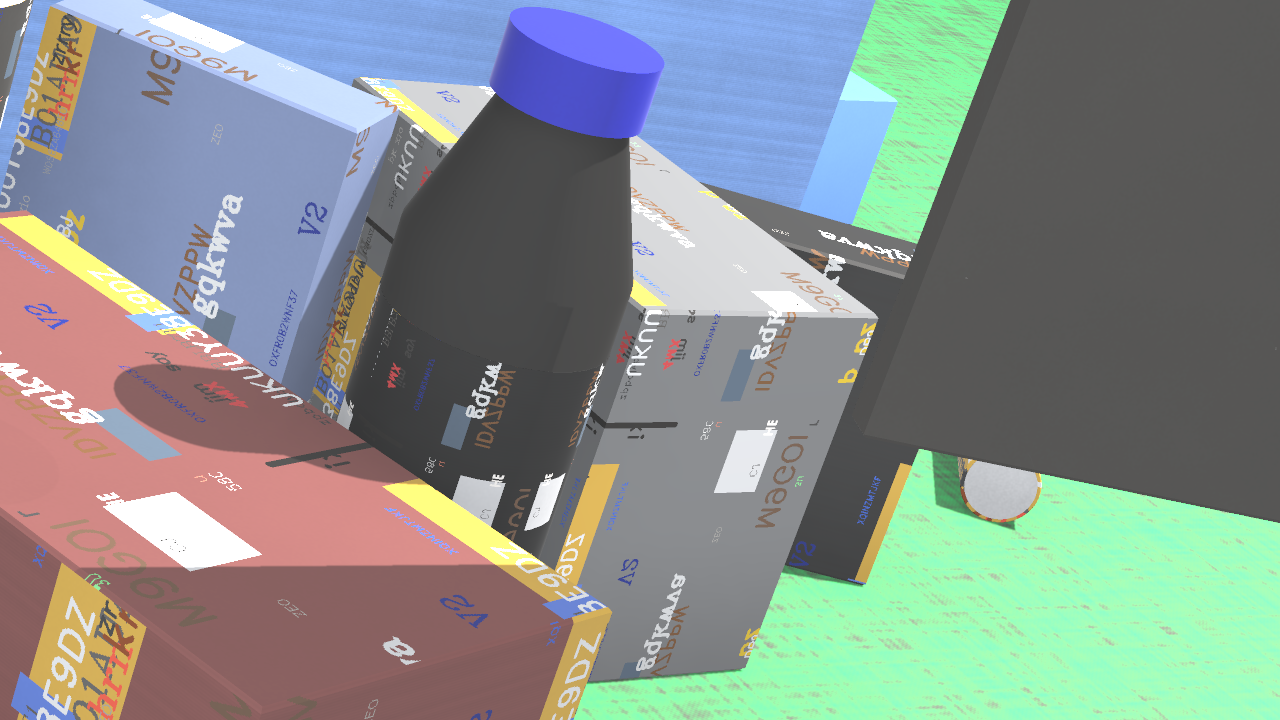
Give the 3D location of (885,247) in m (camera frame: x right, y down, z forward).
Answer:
(0.058, -0.026, 0.724)

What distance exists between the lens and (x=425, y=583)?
536mm

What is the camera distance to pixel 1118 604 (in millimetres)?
781

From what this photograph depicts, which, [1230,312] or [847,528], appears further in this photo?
[847,528]

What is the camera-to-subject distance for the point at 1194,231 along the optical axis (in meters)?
0.571

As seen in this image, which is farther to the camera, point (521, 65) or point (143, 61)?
point (143, 61)

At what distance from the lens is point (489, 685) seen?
0.530 metres

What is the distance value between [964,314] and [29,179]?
217 millimetres

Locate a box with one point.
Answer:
(202,173)

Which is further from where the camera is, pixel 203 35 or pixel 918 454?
pixel 918 454

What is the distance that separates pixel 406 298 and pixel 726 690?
0.141 meters

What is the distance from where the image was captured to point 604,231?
0.570 m

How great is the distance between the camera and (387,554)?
0.541 meters

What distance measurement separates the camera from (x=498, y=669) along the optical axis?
20.84 inches

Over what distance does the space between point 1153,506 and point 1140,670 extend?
111 millimetres

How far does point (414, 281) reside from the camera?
0.572 meters

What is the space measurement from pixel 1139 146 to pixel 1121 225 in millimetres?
16

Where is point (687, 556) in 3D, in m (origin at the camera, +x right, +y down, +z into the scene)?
(0.010, 0.041, 0.650)
